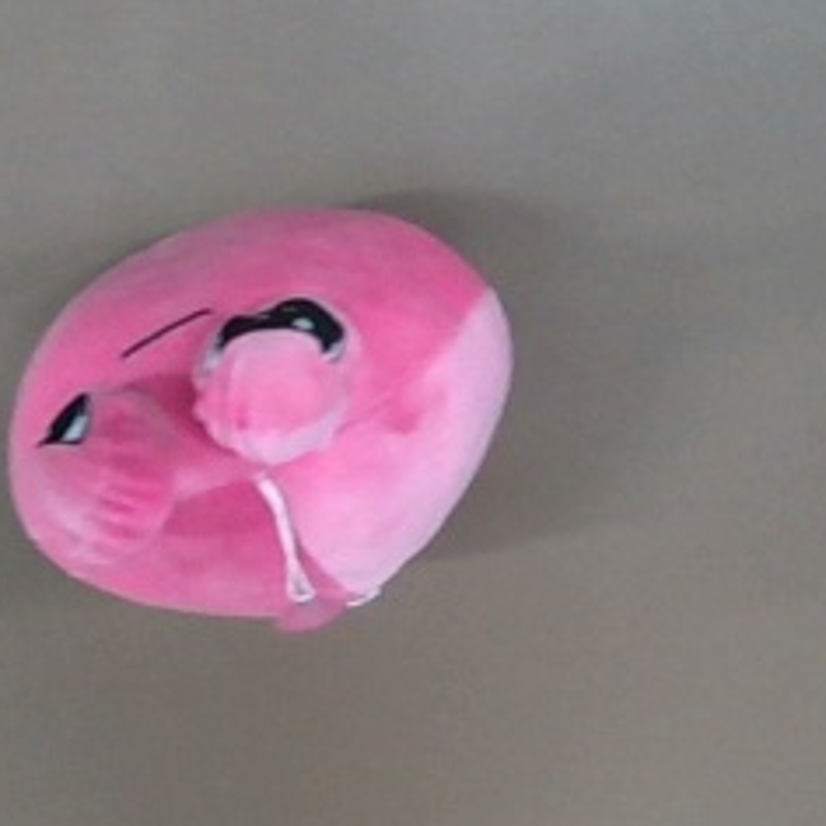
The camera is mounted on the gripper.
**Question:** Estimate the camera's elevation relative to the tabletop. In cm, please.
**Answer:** The camera is at 56 cm.

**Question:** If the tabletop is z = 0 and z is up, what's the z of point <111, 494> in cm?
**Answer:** It's 19 cm up.

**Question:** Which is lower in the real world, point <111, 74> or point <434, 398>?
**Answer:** Point <111, 74> is lower.

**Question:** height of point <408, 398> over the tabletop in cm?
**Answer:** Its height is 12 cm.

